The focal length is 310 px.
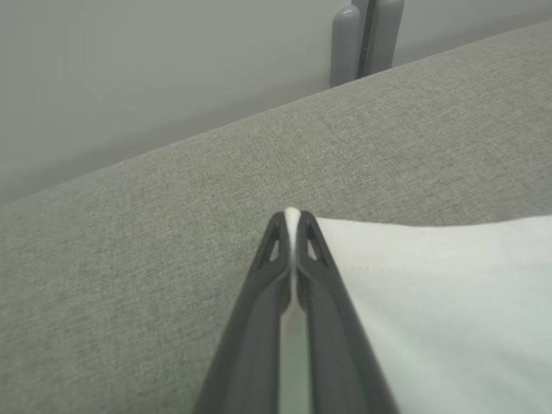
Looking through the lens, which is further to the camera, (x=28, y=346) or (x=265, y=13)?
(x=265, y=13)

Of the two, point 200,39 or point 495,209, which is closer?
point 495,209

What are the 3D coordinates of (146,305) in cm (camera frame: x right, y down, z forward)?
(-4.7, 3.6, 11.5)

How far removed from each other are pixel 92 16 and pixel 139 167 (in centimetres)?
27.6

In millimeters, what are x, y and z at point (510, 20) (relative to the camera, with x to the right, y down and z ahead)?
(384, -308, 450)

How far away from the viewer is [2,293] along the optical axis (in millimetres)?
129

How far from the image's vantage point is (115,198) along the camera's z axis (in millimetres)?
146

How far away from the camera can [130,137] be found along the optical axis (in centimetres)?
45.5

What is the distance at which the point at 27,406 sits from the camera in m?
0.104

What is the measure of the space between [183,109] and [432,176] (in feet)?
1.342

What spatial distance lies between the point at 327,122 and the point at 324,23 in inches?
12.42

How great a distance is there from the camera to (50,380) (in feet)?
0.353

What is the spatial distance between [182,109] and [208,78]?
6.6 cm

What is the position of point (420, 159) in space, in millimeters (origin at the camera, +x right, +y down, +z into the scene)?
(63, -21, 127)

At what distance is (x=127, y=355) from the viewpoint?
107 mm

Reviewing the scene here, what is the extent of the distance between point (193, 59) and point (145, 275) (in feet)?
1.146

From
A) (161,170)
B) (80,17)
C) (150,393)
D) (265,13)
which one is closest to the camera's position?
(150,393)

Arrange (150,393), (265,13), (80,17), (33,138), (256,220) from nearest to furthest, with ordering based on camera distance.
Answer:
(150,393)
(256,220)
(80,17)
(265,13)
(33,138)

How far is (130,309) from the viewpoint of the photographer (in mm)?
116

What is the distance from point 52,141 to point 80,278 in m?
0.414

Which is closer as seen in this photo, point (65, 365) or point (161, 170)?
point (65, 365)

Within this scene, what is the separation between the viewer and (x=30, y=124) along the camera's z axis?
0.411 meters

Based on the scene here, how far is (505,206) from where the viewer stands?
0.109 m
